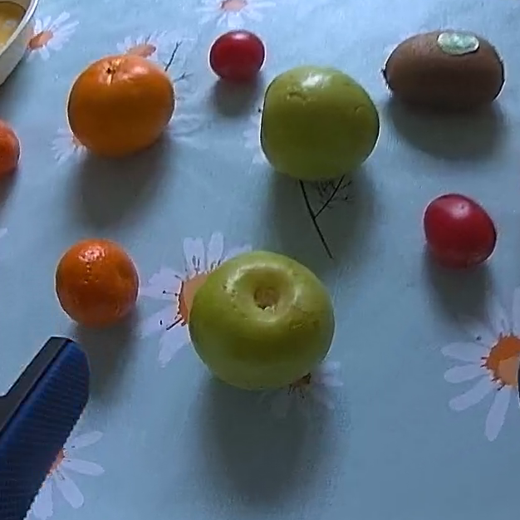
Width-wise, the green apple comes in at 50 millimeters.
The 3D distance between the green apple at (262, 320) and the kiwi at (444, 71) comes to 160 millimeters.
